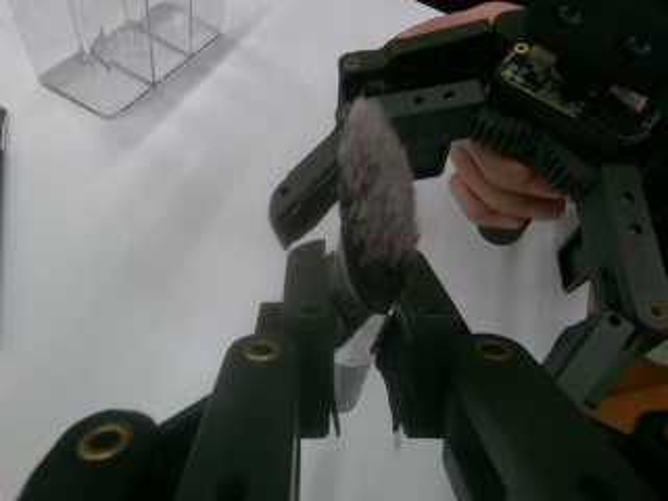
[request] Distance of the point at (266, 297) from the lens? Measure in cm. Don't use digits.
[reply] twenty-four centimetres
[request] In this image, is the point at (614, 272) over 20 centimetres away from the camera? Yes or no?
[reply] no
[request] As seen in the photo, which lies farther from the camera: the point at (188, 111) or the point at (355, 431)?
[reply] the point at (188, 111)
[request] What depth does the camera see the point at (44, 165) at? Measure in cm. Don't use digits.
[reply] twenty-four centimetres
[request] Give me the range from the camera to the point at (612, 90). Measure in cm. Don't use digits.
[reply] fourteen centimetres
